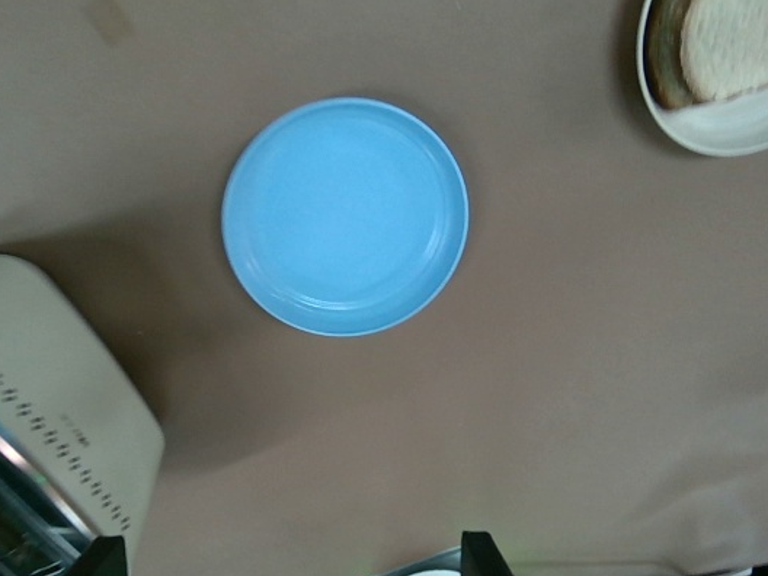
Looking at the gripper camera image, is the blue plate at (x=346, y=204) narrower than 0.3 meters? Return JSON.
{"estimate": true}
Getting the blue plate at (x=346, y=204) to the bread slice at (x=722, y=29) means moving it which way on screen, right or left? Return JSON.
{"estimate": "right"}
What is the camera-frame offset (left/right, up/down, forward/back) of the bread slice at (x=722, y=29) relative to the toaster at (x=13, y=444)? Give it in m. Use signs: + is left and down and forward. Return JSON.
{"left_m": -0.488, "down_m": -0.293, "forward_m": 0.061}
